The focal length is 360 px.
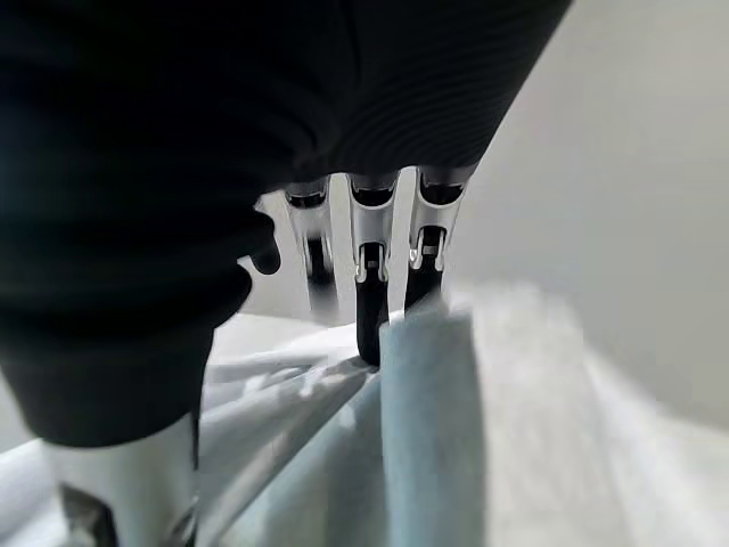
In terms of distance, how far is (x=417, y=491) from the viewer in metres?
0.13

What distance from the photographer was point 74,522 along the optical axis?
0.249ft

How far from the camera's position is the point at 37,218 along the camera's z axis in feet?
0.15

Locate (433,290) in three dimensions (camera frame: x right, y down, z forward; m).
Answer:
(0.041, 0.000, 0.172)

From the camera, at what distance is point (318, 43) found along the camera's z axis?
4.9 cm

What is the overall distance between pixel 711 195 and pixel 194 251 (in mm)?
535

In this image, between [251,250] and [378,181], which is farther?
[378,181]

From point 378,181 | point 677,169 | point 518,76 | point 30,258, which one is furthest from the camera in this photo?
point 677,169

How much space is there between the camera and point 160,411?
0.07 m

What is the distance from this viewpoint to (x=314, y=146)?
0.217 feet

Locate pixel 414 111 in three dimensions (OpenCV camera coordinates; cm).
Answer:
(1.3, -3.4, 6.8)

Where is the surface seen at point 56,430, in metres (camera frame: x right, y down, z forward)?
(-0.050, 0.024, 0.062)

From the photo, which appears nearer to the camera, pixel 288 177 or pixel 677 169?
pixel 288 177

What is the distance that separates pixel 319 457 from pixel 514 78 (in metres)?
0.16

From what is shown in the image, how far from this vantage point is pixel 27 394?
0.191 ft

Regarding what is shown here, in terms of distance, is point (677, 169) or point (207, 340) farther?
point (677, 169)

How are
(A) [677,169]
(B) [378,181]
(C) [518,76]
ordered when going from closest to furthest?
(C) [518,76] → (B) [378,181] → (A) [677,169]

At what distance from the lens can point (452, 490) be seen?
146 millimetres

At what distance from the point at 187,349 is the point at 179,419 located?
0.02m

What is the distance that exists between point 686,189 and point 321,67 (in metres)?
0.51

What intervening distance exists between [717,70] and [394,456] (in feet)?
1.84

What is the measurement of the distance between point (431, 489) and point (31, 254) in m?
0.14

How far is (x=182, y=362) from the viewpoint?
67 mm
